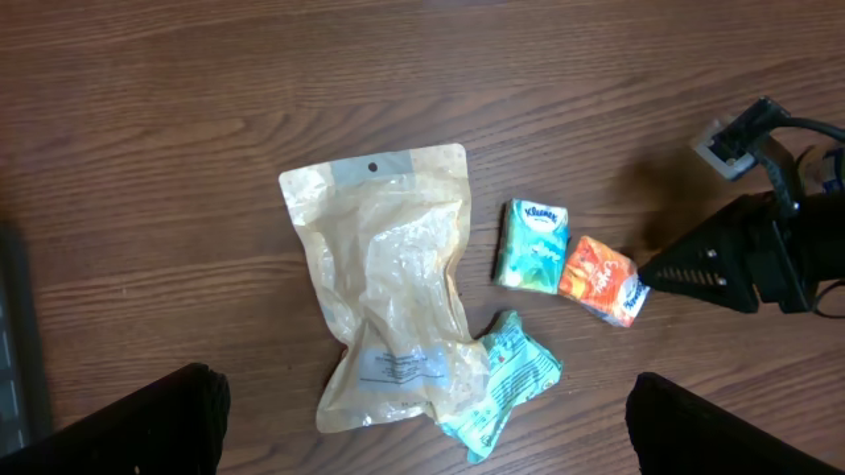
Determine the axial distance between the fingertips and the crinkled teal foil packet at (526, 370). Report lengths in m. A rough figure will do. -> about 0.20m
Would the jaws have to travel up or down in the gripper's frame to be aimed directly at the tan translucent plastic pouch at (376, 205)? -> down
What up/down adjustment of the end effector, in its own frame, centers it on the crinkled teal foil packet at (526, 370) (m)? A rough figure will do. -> 0.18m down
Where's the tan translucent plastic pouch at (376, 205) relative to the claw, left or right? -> left
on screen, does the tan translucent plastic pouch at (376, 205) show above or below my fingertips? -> above
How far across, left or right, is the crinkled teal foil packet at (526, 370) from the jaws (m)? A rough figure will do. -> 0.08m to the right
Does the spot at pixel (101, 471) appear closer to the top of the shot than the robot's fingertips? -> no
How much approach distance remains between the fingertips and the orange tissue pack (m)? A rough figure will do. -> about 0.24m
